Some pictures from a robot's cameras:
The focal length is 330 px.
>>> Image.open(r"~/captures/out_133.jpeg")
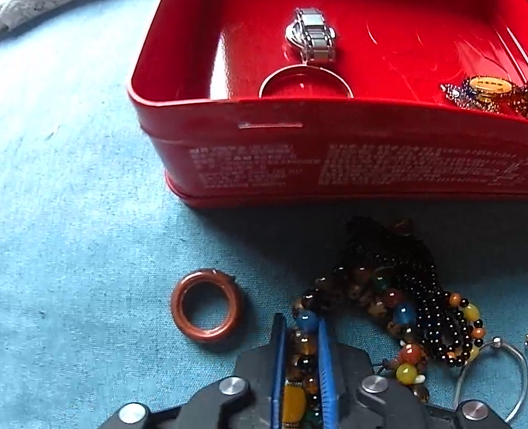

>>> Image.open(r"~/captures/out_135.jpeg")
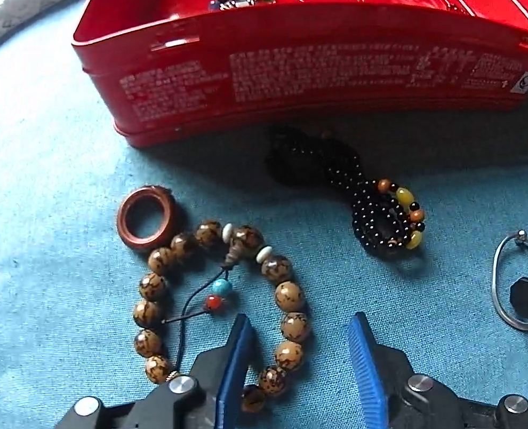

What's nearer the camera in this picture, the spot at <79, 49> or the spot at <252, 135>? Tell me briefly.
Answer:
The nearer one is the spot at <79, 49>.
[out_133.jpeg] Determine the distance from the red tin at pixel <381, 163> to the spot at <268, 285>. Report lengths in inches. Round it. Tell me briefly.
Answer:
Close to 3 inches.
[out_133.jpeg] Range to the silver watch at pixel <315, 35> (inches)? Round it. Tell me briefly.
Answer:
About 6 inches from the camera.
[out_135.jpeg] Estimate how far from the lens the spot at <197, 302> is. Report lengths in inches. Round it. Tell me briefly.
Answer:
Its depth is about 5 inches.
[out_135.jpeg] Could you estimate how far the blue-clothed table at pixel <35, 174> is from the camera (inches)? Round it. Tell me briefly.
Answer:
Roughly 6 inches.
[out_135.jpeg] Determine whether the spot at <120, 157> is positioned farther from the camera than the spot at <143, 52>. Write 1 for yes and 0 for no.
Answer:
1
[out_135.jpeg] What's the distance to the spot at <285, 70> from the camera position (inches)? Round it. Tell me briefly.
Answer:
The spot at <285, 70> sits about 5 inches away.
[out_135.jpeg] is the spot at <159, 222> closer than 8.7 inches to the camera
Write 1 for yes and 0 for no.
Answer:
1
